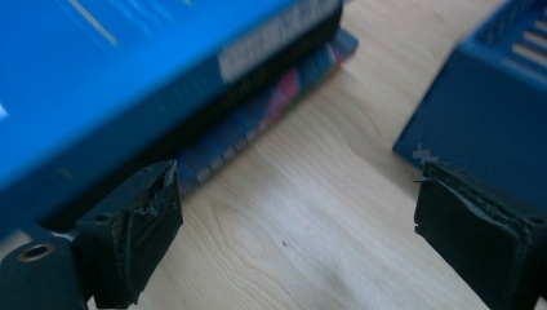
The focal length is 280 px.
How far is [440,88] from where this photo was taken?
14.4cm

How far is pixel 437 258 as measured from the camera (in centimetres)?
15.7

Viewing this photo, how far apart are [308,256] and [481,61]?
0.128 m

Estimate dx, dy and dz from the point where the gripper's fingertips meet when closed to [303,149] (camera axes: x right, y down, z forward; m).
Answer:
(0.013, -0.010, 0.084)

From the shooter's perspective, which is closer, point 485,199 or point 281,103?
point 485,199

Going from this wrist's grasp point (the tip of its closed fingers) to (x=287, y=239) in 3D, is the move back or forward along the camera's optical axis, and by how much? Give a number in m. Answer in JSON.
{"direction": "forward", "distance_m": 0.053}

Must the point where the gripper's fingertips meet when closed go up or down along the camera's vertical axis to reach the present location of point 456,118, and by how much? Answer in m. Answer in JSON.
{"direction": "up", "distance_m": 0.026}

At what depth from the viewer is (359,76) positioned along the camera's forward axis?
9.02 inches

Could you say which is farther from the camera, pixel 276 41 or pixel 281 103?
pixel 281 103

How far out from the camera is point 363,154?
0.632ft

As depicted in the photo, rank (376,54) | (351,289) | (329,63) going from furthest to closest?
1. (376,54)
2. (329,63)
3. (351,289)

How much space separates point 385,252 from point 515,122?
9.1 centimetres

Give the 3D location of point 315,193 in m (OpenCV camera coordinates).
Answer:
(0.027, 0.024, 0.180)

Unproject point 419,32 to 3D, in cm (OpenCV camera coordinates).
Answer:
(13.5, -11.2, 25.5)

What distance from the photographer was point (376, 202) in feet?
0.574

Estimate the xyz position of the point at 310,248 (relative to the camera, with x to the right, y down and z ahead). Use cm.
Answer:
(2.2, 5.4, 16.2)

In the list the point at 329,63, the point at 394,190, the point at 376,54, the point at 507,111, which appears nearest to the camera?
the point at 507,111

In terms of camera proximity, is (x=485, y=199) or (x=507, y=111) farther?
(x=507, y=111)

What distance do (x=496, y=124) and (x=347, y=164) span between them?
82 millimetres

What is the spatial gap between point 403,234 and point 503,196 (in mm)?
107

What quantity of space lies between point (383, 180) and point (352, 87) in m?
0.082

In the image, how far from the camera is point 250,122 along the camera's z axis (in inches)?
7.04

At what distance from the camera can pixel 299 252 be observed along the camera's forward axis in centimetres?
16.1

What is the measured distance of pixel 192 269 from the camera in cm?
15.8

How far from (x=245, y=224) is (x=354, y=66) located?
0.158 metres

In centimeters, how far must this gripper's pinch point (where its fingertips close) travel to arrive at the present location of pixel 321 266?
7.4

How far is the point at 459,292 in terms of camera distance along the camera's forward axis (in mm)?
148
